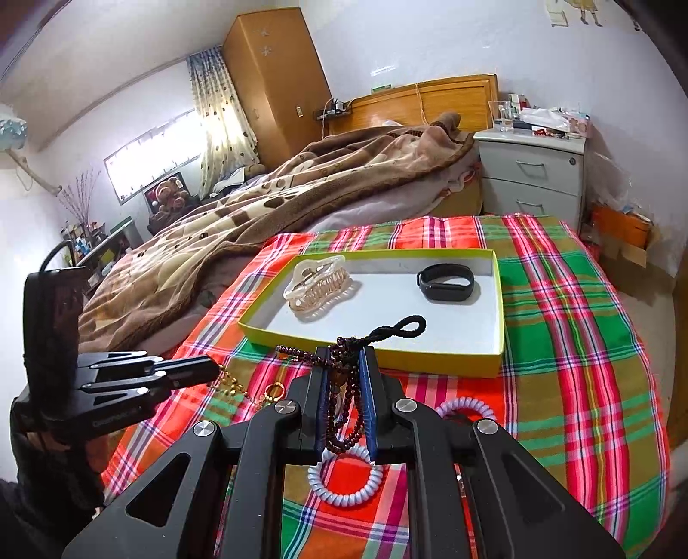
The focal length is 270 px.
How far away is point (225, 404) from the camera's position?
24.3cm

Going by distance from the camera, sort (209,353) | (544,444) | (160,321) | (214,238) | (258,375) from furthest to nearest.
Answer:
1. (214,238)
2. (160,321)
3. (209,353)
4. (258,375)
5. (544,444)

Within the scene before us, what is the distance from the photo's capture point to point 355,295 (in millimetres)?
326

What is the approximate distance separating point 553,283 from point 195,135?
2.888 m

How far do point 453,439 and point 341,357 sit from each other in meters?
0.066

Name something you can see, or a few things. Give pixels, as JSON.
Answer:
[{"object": "gold chain", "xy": [234, 383]}, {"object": "dark purple bead string", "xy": [344, 413]}, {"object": "shallow yellow-rimmed white cardboard tray", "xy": [496, 298]}]

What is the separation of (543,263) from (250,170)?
8.270 feet

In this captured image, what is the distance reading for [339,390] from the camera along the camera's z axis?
11.7cm

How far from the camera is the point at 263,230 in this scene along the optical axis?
0.646 m

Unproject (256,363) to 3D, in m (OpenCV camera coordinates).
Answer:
(-0.095, 0.083, 0.278)

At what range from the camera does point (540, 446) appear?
12.6cm

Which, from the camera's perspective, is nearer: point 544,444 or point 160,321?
point 544,444

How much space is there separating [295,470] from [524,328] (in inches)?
9.54

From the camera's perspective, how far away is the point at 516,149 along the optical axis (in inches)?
24.85

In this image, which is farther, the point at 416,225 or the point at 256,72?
the point at 256,72

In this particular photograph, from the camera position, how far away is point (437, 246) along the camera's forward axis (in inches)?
13.85

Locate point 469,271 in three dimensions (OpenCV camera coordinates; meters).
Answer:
(0.145, -0.020, 0.278)

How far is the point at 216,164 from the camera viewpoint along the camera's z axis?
2183 millimetres
